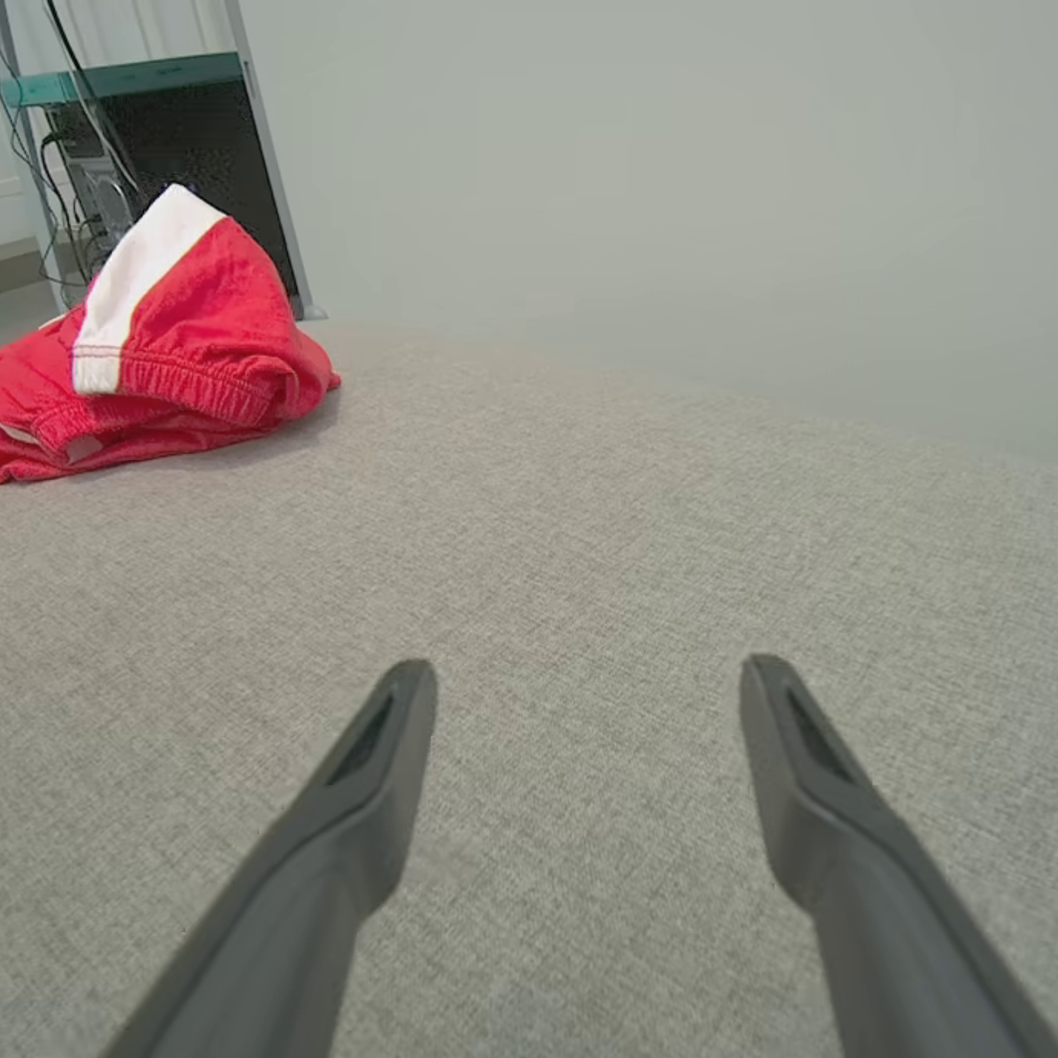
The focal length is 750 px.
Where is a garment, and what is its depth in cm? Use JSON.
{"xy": [141, 345], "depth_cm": 30.1}
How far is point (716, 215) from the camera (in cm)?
55.4
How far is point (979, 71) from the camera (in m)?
0.415
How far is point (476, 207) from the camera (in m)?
0.688
